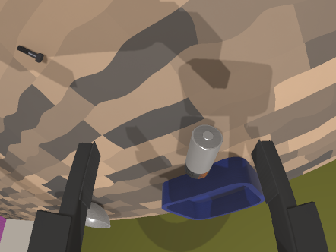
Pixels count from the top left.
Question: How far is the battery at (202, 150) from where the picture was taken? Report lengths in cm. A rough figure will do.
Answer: 15 centimeters

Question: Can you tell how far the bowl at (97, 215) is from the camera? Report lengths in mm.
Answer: 288 millimeters

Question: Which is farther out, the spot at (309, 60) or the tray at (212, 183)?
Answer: the tray at (212, 183)

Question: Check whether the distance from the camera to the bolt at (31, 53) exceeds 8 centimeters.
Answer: yes

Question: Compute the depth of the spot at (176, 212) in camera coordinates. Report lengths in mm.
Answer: 245 millimeters

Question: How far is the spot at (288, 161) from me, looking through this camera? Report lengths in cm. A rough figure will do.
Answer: 21 centimeters

